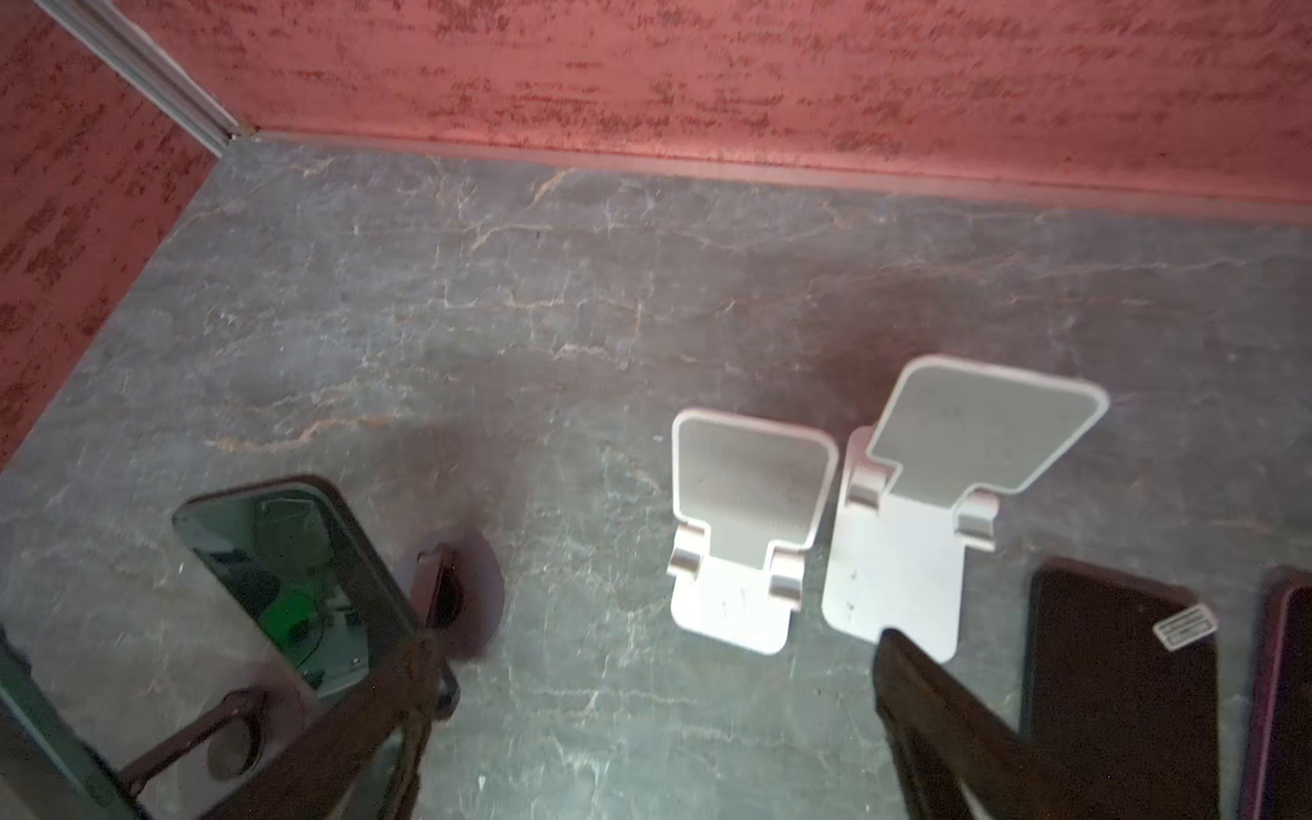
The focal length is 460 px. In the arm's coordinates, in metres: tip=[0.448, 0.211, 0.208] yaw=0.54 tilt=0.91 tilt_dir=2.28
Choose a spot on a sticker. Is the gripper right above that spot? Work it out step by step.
Sticker: pixel (1191, 624)
Where the gripper would land: (714, 636)
Error right in the picture ≈ 0.226 m
Error up in the picture ≈ 0.002 m
Picture right, in the arm's axes = (cos(yaw), sin(yaw)) = (cos(0.54), sin(0.54)) = (0.858, 0.514)
Picture up, in the arm's axes = (-sin(yaw), cos(yaw)) = (-0.514, 0.858)
Move = error right × picture right + error up × picture up = 0.226 × (0.858, 0.514) + 0.002 × (-0.514, 0.858) = (0.193, 0.118) m
New position = tip + move = (0.448, 0.211) + (0.193, 0.118) = (0.641, 0.329) m
Distance to move = √(0.193² + 0.118²) = 0.226 m
Lined up (within 0.02 m)? 0.226 ≥ 0.02, so no
